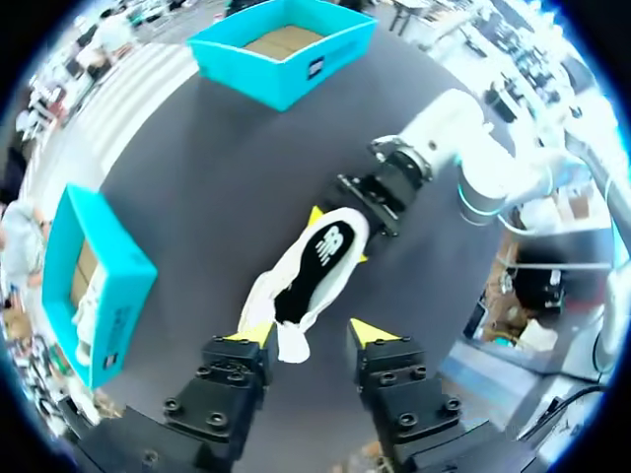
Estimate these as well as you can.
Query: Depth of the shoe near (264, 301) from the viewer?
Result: 271 mm.
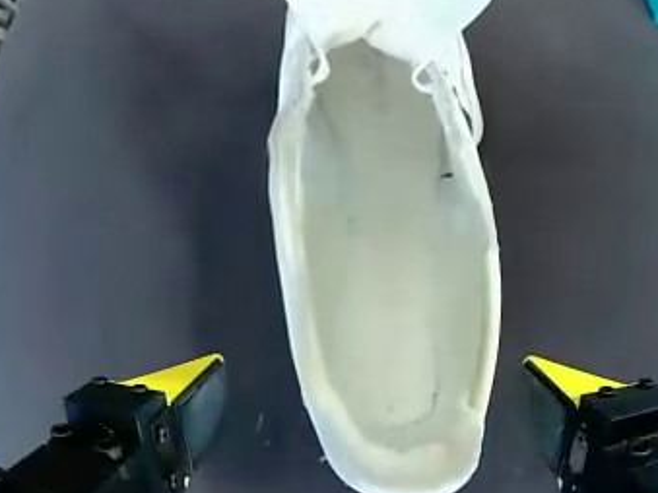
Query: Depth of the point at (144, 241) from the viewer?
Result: 243 mm.
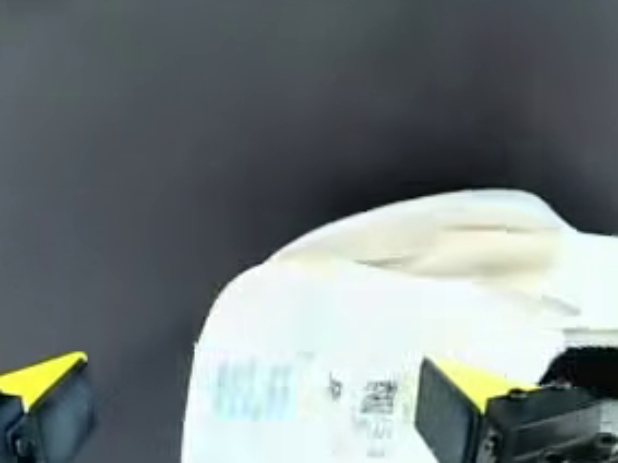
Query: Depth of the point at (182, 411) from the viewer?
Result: 217 mm.
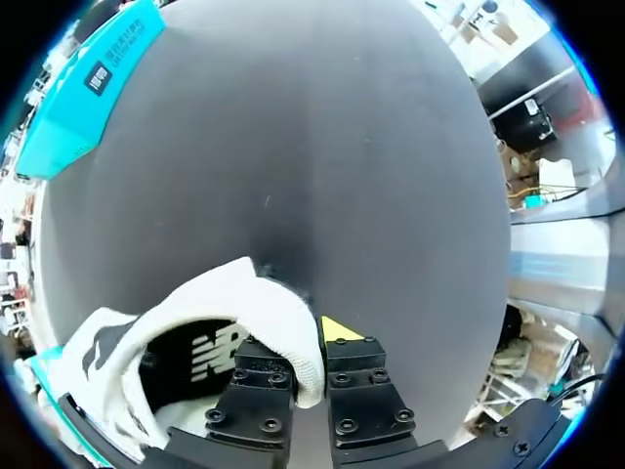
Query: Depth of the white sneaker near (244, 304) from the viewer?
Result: 87 mm.
